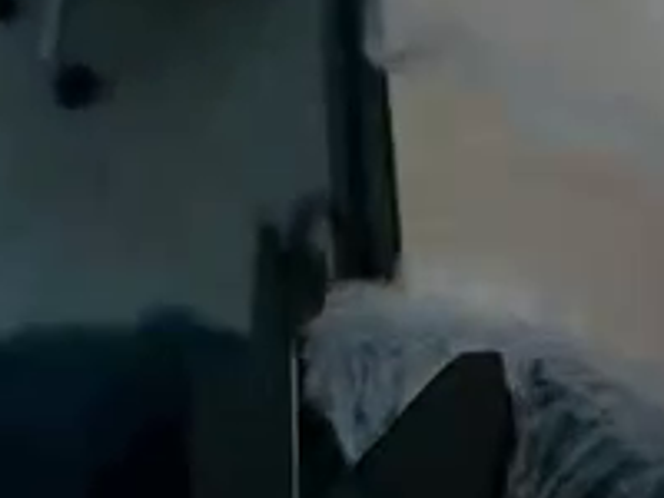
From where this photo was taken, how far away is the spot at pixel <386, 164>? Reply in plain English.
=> Roughly 30.7 cm.
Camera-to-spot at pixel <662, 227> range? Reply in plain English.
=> It's 24.8 cm away.
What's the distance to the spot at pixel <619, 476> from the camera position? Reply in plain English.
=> About 7.4 cm from the camera.
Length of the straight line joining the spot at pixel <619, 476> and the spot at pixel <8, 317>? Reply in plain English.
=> The distance is about 159.7 cm.
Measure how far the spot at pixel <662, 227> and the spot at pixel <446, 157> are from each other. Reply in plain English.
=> I'd say 7.0 cm.
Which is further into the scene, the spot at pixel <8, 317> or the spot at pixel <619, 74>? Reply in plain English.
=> It would be the spot at pixel <8, 317>.
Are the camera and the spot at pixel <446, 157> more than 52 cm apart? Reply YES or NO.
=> NO
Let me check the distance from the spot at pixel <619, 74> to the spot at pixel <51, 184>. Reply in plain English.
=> 150.8 cm or so.
